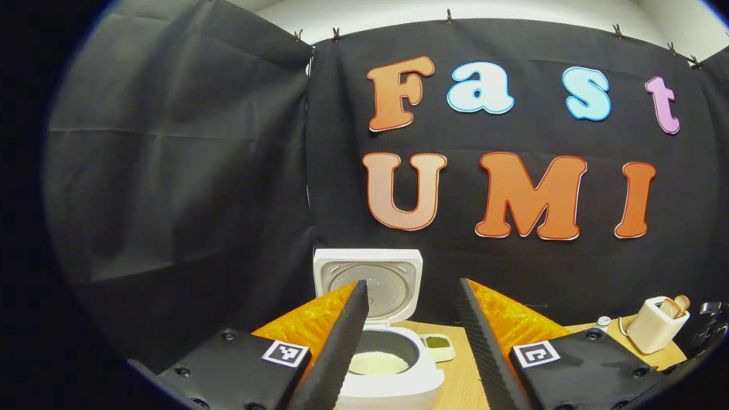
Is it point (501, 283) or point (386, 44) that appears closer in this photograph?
point (501, 283)

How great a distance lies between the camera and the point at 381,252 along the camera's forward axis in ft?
1.707

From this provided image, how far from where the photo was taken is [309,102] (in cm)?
106.0

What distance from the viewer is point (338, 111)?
100.5cm

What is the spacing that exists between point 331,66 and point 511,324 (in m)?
1.251

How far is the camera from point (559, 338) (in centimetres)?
5.9

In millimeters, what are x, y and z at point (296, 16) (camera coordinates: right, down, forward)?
(-502, -1264, 1053)

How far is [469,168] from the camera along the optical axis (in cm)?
70.6

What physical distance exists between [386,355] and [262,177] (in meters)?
0.778

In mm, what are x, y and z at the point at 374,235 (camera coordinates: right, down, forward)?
(35, 136, 962)

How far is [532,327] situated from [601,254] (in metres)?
0.803

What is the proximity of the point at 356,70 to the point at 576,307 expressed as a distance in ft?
4.570

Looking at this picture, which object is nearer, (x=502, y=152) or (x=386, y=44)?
(x=502, y=152)

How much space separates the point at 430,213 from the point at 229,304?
2.634 ft

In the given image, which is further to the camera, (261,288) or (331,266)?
(261,288)

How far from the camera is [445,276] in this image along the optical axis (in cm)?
79.3

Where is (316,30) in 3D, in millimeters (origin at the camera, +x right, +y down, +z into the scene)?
(-331, -1063, 1028)

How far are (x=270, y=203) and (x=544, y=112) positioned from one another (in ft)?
3.338

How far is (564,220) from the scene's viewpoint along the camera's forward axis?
557 millimetres

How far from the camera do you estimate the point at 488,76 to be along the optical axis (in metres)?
0.628

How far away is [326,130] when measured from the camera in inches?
40.91
